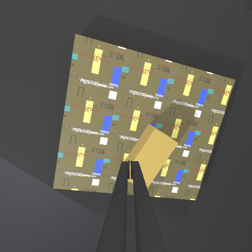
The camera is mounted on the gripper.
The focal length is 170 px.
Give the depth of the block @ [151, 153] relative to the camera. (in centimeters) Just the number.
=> 22.4
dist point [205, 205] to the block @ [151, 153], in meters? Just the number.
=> 0.197
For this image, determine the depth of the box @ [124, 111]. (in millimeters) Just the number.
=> 236
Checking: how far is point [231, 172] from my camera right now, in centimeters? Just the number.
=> 31.5
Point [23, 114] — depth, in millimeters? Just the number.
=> 242
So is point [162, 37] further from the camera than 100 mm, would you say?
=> Yes
